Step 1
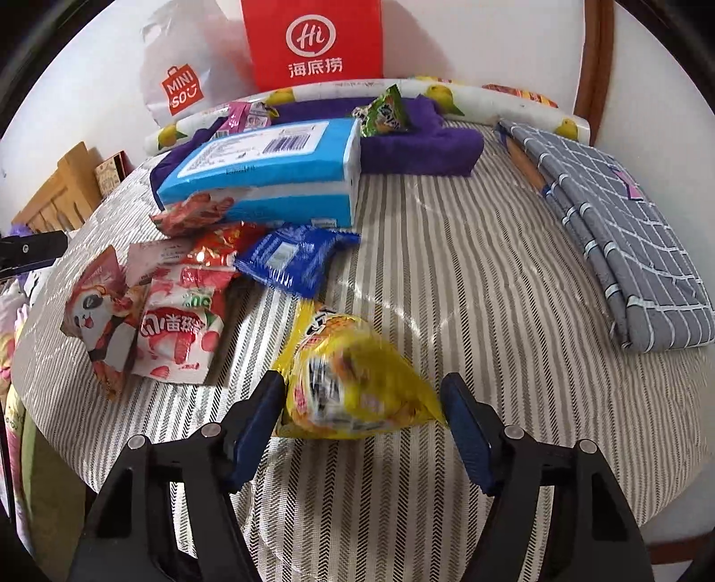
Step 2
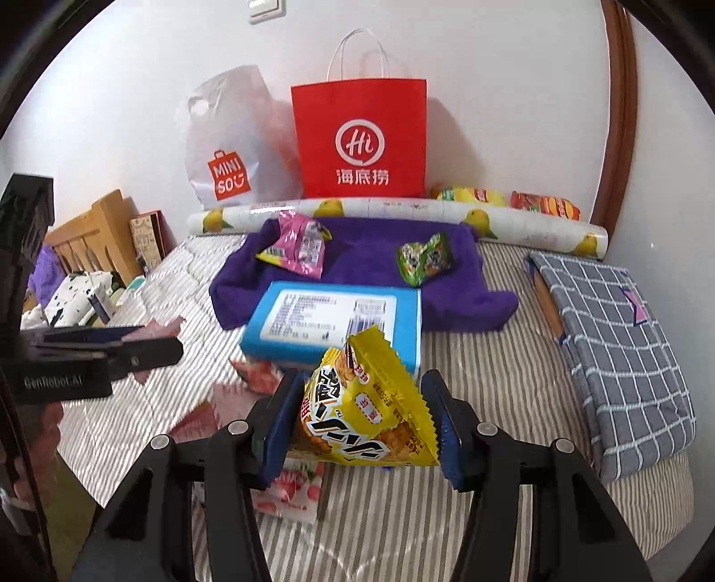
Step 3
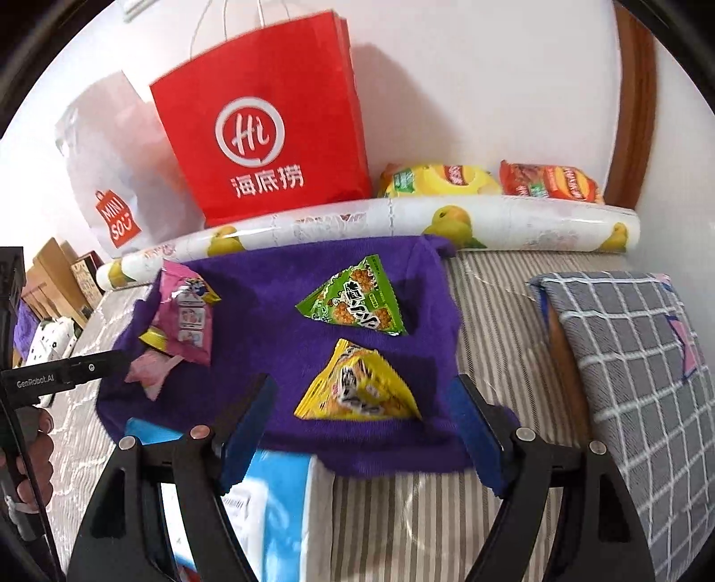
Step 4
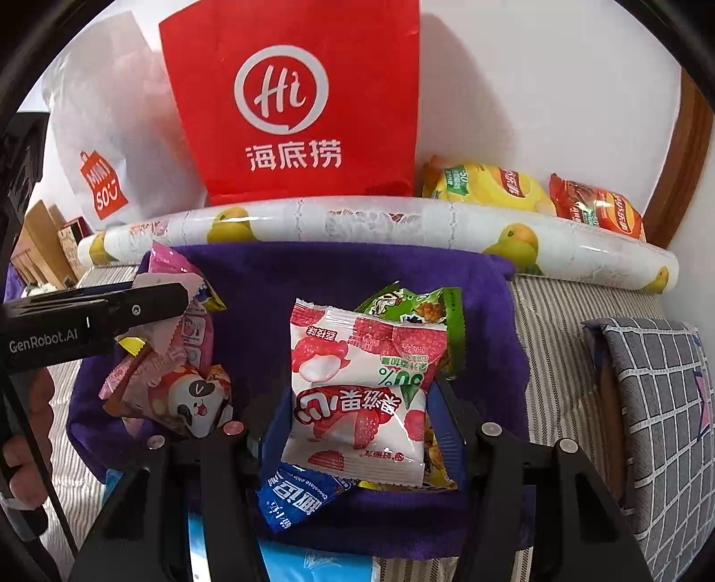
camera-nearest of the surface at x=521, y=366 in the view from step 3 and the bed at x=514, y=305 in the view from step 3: The surface at x=521, y=366 in the view from step 3.
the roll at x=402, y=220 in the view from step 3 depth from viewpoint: 260 millimetres.
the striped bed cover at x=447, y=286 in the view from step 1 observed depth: 156 millimetres.
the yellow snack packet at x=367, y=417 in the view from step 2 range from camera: 79 millimetres.
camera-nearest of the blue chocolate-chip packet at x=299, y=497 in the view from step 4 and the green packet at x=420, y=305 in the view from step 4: The blue chocolate-chip packet.
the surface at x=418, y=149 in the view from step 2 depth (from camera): 402 millimetres.
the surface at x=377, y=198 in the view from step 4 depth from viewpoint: 210 millimetres.
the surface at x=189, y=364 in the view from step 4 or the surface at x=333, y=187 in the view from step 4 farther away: The surface at x=333, y=187 in the view from step 4.
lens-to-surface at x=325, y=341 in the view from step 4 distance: 107 millimetres.
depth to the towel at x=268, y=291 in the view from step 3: 282 millimetres.
